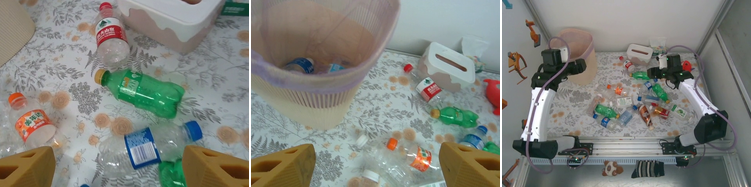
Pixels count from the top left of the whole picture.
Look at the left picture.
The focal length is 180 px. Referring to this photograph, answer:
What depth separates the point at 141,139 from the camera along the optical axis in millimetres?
261

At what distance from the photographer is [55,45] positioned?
17.29 inches

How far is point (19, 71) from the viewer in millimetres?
430

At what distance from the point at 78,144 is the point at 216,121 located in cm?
24.7

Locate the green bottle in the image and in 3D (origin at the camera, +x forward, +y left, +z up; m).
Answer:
[147, 92], at (0.287, -0.036, 0.001)

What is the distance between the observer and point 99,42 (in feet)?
1.085

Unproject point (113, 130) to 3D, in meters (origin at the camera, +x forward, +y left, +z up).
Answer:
(0.332, 0.021, -0.068)

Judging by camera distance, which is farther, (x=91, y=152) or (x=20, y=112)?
(x=20, y=112)

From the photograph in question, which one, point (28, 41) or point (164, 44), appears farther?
point (28, 41)

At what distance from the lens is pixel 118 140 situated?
0.891ft

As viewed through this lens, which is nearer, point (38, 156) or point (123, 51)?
point (38, 156)

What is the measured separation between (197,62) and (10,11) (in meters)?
0.425

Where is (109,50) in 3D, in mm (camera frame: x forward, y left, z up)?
(320, 27, 78)

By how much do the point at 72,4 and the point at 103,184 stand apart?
0.458 metres

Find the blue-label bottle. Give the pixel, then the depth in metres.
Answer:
[153, 146], 0.254 metres

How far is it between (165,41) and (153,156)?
8.77 inches

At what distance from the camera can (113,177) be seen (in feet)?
0.977

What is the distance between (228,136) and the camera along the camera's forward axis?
0.294 metres

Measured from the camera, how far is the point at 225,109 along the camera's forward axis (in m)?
0.310

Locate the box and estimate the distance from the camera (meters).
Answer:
[176, 11], 0.301 meters
